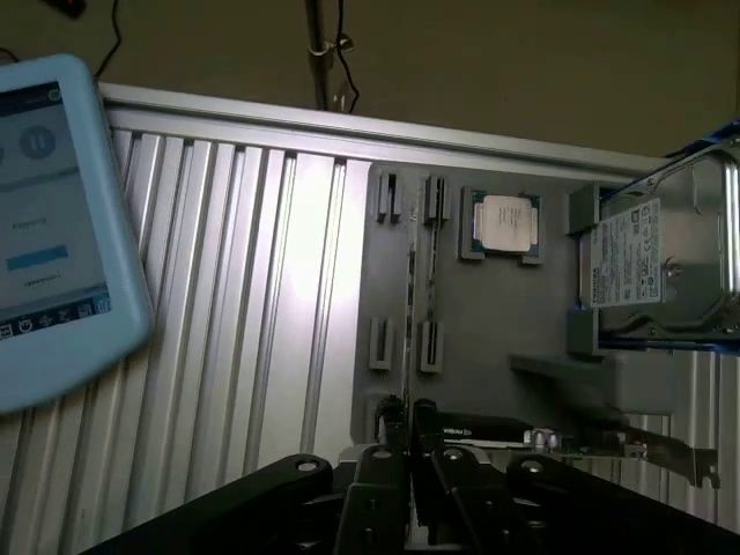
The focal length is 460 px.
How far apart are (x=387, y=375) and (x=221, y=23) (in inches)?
51.50

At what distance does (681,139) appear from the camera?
4.317ft

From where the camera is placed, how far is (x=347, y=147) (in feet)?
1.184

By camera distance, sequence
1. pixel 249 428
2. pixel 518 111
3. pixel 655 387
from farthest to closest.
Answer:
pixel 518 111
pixel 249 428
pixel 655 387

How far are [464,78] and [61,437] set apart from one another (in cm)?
128.8

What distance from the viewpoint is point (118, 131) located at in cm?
34.8

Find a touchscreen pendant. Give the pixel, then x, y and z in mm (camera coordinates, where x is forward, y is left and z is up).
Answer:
(53, 231), at (302, 211, 34)

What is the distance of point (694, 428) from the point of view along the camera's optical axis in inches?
14.03

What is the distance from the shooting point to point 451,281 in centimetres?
34.7

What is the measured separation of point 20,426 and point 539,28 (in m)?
1.525

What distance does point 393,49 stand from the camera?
128.6cm

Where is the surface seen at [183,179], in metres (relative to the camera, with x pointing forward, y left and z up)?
(0.353, 0.145, 0.080)

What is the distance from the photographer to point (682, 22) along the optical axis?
137.6cm

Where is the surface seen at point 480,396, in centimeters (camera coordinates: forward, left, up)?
(33.7, -8.2, -8.4)

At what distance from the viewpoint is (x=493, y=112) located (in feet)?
4.201

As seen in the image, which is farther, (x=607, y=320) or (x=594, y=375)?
(x=607, y=320)

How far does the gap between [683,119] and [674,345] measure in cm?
140.9

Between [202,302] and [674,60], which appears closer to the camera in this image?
[202,302]
